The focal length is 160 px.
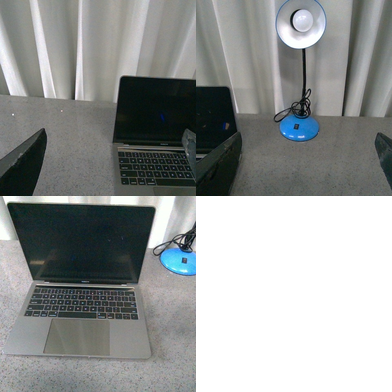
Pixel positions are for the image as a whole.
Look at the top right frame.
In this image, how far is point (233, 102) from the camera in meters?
0.41

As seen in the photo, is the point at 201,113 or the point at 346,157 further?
the point at 346,157

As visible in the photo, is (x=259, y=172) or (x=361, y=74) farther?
(x=361, y=74)

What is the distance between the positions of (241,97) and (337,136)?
0.38 meters

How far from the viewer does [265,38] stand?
54.3cm

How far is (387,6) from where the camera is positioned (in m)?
0.48

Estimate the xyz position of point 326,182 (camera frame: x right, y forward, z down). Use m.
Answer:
(0.080, 0.398, 0.209)

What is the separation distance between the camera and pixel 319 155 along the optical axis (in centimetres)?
47.0

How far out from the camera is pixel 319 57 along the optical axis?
0.54m

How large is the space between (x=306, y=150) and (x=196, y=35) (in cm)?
51.0

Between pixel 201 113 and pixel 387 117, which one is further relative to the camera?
pixel 387 117

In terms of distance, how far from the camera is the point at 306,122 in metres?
0.56

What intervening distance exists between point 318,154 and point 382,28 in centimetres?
43.7

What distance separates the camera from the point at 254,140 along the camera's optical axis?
0.52 meters

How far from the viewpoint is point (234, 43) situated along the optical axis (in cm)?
51.7

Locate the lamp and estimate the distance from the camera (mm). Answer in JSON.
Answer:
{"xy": [299, 127], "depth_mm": 537}

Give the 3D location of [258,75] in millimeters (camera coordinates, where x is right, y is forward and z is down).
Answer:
(-134, 610, -83)

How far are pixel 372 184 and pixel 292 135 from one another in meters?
0.25
